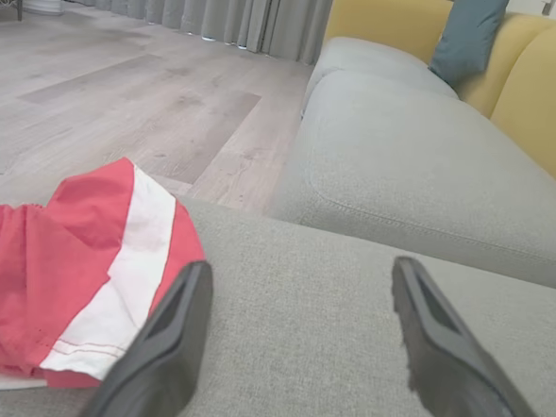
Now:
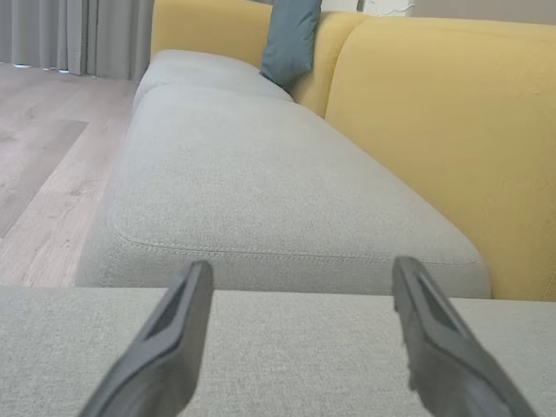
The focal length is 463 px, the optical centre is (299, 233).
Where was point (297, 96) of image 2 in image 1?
[463, 95]
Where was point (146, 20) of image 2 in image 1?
[324, 6]
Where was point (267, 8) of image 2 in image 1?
[448, 4]
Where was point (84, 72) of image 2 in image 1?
[259, 50]
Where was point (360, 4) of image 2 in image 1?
[547, 7]
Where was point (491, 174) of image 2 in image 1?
out of view
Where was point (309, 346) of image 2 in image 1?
[483, 300]
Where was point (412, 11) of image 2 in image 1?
out of view
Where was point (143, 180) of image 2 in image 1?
[334, 151]
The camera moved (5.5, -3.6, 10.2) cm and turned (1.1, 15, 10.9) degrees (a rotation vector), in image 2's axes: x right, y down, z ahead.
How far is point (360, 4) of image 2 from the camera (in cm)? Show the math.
Same point in image 1: (547, 7)
Lens distortion: small
Without the rotation = (547, 7) rotated by (-1.1, -15, -10.9) degrees = (366, 8)
Shift in x = 366 - 360 = 6 px, too small to triangulate
Depth by eye ≈ 218.1 cm
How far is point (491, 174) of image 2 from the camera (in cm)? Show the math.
Same point in image 1: out of view, so can't triangulate
Depth by eye ≈ 74.2 cm
